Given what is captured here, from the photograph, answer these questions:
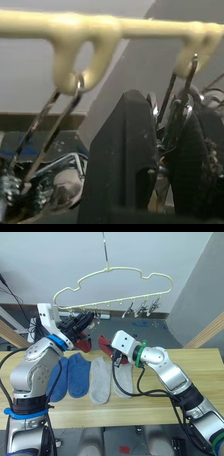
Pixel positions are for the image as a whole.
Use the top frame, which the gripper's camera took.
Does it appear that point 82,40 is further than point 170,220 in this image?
Yes

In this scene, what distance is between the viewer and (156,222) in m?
0.051

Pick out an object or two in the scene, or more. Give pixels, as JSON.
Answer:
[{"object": "clip", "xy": [173, 104]}]

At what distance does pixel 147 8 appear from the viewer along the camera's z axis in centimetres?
97.7

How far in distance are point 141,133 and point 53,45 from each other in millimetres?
34

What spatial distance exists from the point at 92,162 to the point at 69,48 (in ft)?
0.103

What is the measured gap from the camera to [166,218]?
0.052 m

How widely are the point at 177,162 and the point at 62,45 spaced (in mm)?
46

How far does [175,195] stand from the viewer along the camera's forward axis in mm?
80

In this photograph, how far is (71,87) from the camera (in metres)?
0.088

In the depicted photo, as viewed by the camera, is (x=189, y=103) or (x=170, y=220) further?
(x=189, y=103)

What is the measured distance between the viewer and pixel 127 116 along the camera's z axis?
79mm

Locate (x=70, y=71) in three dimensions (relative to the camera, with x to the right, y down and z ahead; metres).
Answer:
(-0.012, -0.012, 0.085)

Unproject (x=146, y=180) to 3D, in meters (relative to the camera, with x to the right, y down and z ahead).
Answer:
(0.008, 0.015, 0.065)

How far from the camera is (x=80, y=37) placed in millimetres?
77

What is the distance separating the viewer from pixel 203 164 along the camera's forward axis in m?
0.068
